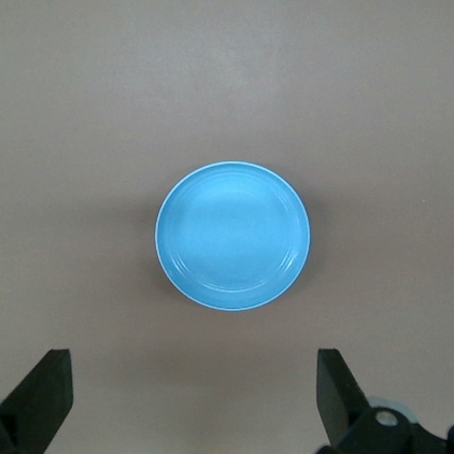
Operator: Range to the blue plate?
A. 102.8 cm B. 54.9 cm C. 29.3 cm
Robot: B
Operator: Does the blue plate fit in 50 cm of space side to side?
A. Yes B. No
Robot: A
